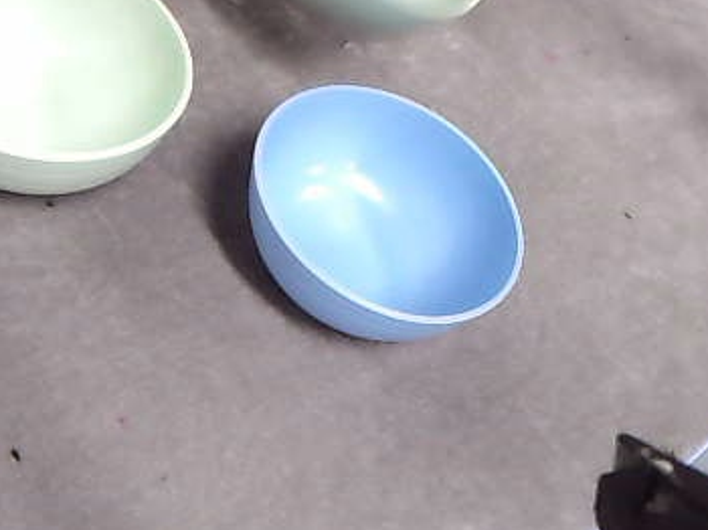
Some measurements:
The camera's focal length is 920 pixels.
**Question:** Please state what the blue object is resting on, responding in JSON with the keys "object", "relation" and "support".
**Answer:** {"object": "blue bowl", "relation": "on", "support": "grey surface"}

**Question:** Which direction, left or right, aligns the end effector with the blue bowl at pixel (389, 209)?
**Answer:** My answer: right.

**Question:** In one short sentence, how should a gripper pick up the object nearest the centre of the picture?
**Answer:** It should grasp the rim gently, with one finger inside and one outside, and lift slowly.

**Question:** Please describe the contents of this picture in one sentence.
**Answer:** A glossy blue bowl sits tilted on a mottled grey surface, with two pale green bowls partly visible at the top and a black object at the lower right corner.

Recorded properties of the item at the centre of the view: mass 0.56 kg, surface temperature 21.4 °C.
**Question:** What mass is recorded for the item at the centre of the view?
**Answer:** The recorded mass is 0.56 kg.

